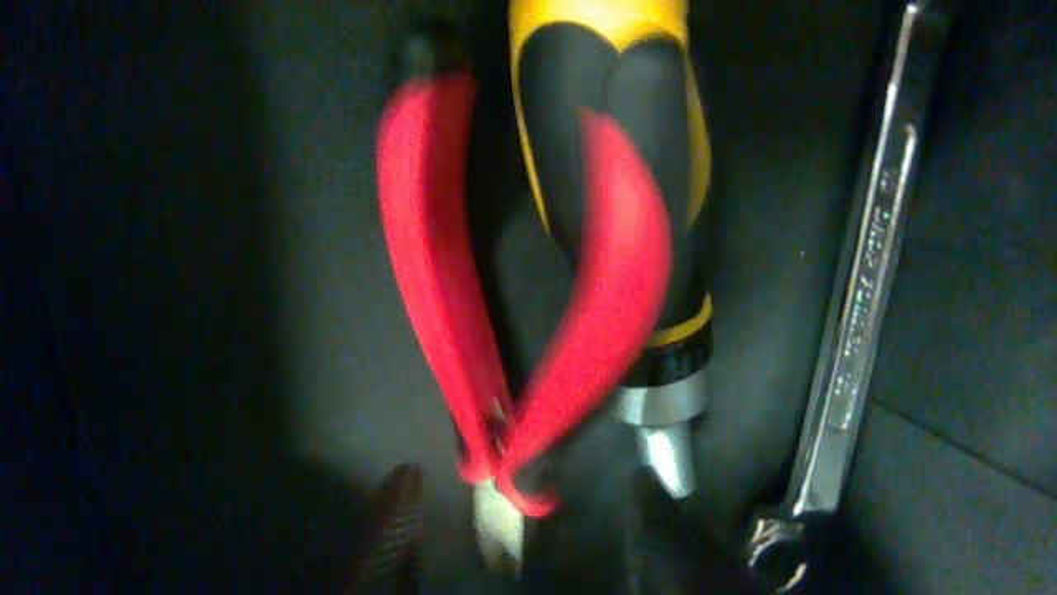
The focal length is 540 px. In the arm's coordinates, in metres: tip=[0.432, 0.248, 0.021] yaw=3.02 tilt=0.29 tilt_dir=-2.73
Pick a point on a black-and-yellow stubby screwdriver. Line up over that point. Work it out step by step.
Black-and-yellow stubby screwdriver: at (600, 50)
Where the gripper would land: (515, 473)
Error right in the picture ≈ 0.010 m
Error up in the picture ≈ 0.072 m
Picture right, in the arm's axes = (cos(yaw), sin(yaw)) = (cos(3.02), sin(3.02)) = (-0.993, 0.121)
Picture up, in the arm's axes = (-sin(yaw), cos(yaw)) = (-0.121, -0.993)
Move = error right × picture right + error up × picture up = 0.010 × (-0.993, 0.121) + 0.072 × (-0.121, -0.993) = (-0.019, -0.070) m
Goal = tip + move = (0.432, 0.248) + (-0.019, -0.070) = (0.413, 0.178) m
Length of the move = √((-0.019)² + (-0.070)²) = 0.073 m
Lined up to begin with (within 0.02 m)? 0.073 ≥ 0.02, so no
